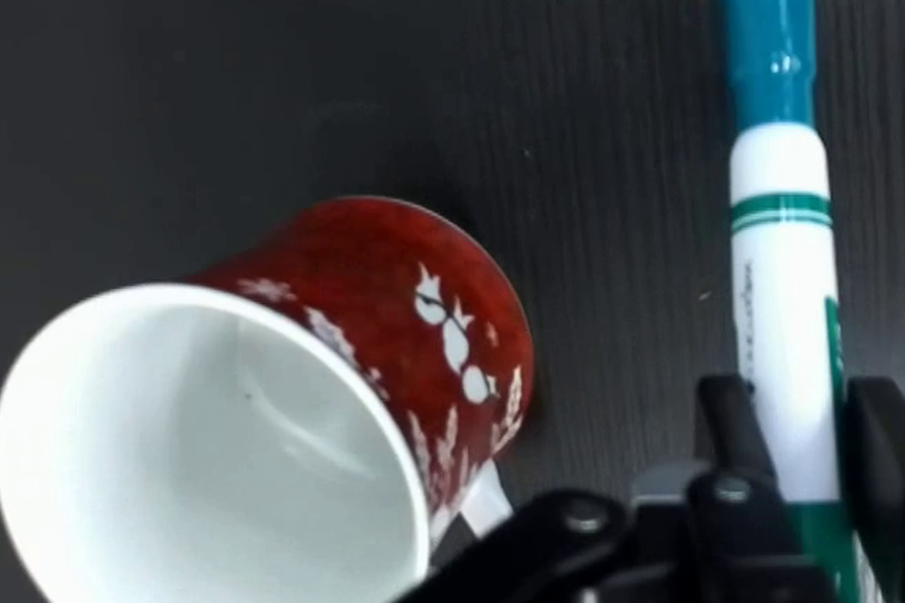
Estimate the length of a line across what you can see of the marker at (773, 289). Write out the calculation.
True size ≈ 1.7 cm
Edges: (734, 292), (836, 285)
Size in pixels = √((836 − 734)² + (292 − 285)²) = 102 px
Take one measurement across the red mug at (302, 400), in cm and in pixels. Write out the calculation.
True size ≈ 13.2 cm
Edges: (43, 592), (492, 261)
Size in pixels = √((492 − 43)² + (592 − 261)²) = 558 px
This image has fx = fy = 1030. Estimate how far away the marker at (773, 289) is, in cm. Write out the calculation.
Distance from the camera = focal length × true size ÷ size in pixels = 1030 × 1.7 ÷ 102 = 17.2 cm
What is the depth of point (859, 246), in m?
0.269
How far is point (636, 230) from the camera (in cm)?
27.7
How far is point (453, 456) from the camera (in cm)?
23.1
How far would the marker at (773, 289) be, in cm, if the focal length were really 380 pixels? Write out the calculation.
Distance from the camera = focal length × true size ÷ size in pixels = 380 × 1.7 ÷ 102 = 6.3 cm
